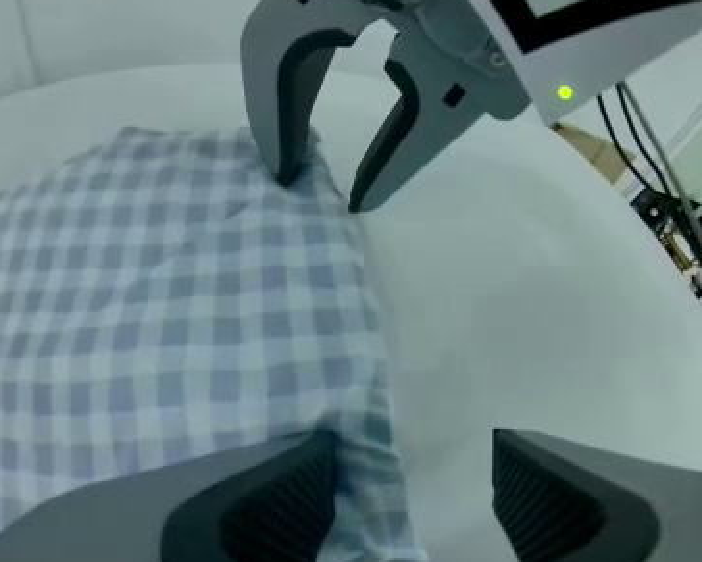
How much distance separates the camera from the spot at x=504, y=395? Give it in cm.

12.9cm

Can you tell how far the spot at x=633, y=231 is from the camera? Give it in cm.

26.4cm

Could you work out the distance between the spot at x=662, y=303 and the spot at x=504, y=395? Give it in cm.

25.2cm

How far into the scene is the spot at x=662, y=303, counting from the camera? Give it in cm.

19.4cm

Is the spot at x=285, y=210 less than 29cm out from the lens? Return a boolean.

true

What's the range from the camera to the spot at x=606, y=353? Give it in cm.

15.1cm

